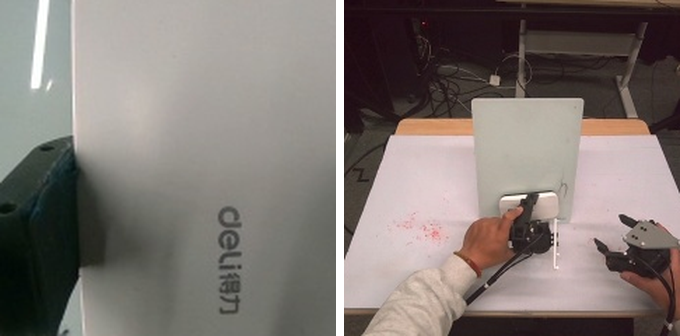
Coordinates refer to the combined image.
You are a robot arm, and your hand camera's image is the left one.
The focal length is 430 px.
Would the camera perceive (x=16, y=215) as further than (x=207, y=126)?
No

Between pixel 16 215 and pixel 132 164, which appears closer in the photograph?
pixel 16 215

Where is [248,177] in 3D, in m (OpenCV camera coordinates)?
(0.017, 0.002, 0.088)

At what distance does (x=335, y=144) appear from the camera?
8.7 centimetres

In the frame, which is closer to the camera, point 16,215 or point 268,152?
point 16,215

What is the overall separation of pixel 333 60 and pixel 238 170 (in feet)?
0.10

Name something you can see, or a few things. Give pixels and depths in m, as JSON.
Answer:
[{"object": "rounded white plastic eraser", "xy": [223, 154], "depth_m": 0.088}]

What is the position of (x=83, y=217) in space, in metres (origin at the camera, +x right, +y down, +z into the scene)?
(-0.018, 0.010, 0.091)

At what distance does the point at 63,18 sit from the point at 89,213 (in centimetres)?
9.0

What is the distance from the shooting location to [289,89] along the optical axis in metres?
0.09

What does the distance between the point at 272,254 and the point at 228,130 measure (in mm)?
28

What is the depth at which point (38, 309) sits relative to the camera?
7.2 cm

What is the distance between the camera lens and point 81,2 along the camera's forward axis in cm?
9.1

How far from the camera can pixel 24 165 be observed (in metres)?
0.09

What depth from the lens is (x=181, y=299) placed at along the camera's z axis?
9.0 centimetres

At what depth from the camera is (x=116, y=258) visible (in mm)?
91

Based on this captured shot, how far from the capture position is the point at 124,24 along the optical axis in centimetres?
8.9
